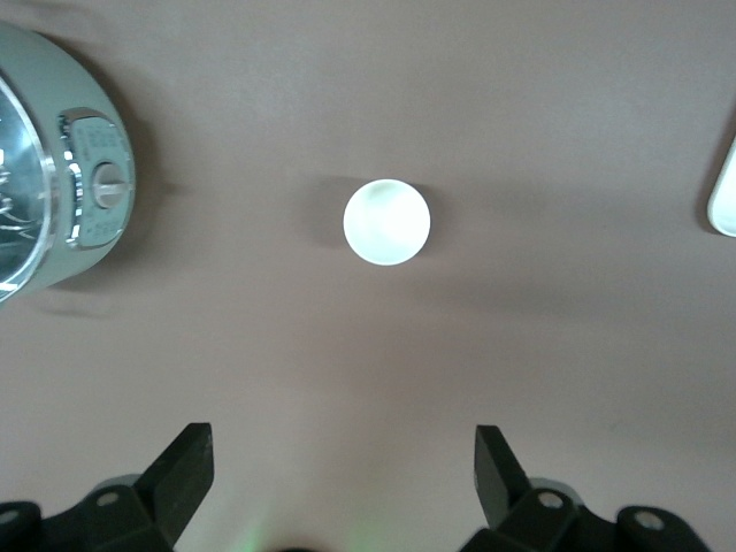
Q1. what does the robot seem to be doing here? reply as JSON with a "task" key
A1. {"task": "possibly reaching for the round white object"}

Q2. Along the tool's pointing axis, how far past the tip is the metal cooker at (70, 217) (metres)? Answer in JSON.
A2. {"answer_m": 0.206}

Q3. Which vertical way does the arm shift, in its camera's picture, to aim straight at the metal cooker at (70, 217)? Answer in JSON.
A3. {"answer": "up"}

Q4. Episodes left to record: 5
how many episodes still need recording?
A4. 5 episodes

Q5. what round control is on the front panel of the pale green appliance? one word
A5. Knob

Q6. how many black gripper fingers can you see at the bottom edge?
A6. Two fingers

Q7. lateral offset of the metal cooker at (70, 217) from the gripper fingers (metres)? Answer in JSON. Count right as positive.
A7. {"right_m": -0.236}

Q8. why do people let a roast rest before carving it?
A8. Resting helps the meat hold on to its juices when it's cut.

